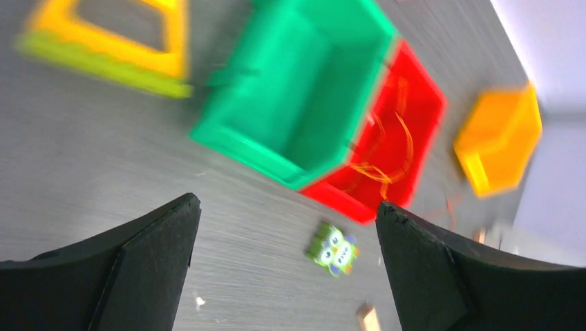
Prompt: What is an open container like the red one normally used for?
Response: Holding or storing small items

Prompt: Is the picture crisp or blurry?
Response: Blurry

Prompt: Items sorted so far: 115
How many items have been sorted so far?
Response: So far, 115 items have been sorted.

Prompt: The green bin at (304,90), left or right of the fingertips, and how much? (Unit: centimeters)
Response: I'd say 1.6 cm to the right.

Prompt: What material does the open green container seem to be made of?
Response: Plastic

